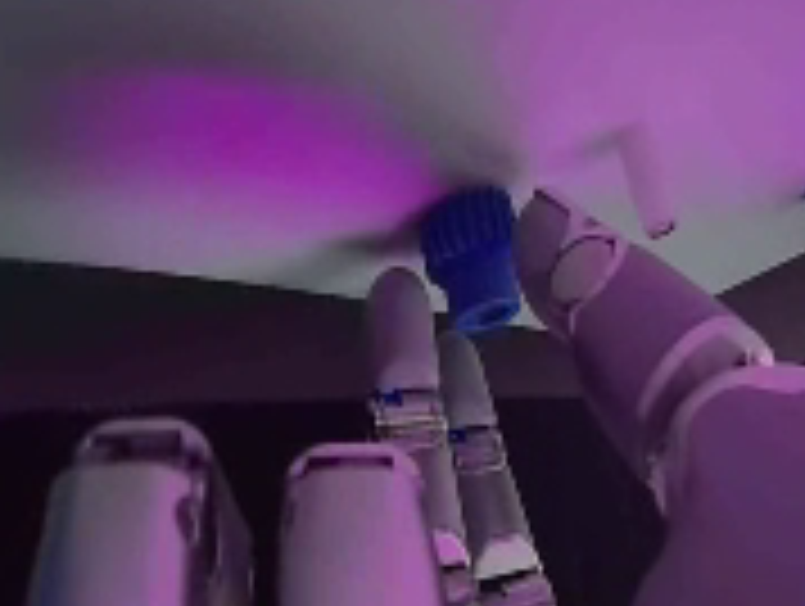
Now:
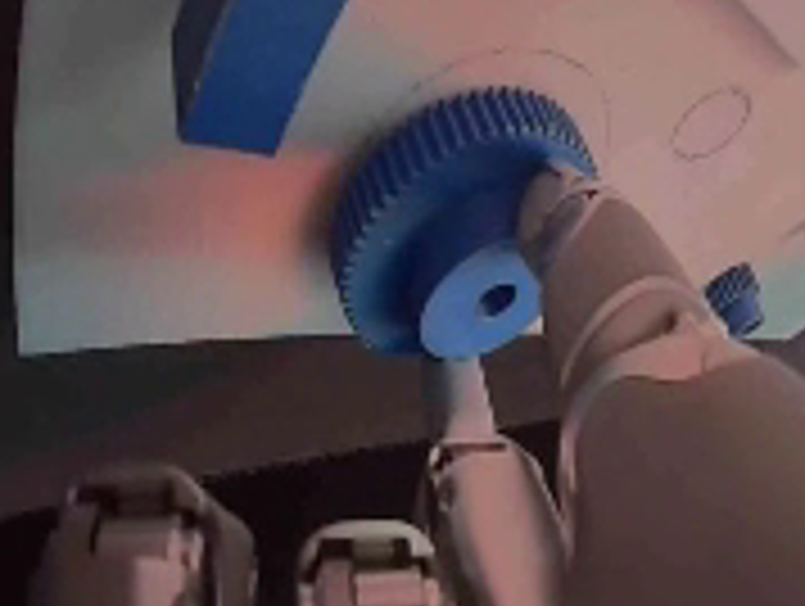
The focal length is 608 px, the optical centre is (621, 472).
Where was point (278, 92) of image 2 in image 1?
moved
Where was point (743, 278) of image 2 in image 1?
[494, 212]
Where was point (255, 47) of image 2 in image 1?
moved
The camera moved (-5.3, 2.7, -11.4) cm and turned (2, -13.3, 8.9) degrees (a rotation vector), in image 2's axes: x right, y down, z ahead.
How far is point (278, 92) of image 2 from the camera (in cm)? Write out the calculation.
In image 1: it moved, so can't triangulate
Depth ≈ 5.6 cm
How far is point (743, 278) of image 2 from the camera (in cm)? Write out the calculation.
In image 1: (494, 212)
Lens distortion: too large to triangulate
Depth ≈ 23.8 cm
